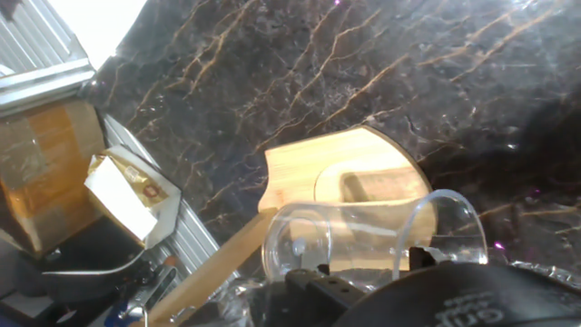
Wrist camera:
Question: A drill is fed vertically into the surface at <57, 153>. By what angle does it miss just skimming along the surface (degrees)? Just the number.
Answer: 7

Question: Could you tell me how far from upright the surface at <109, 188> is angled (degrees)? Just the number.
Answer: 61

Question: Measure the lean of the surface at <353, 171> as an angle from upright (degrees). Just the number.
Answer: 88

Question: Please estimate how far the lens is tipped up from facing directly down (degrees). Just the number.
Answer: 40

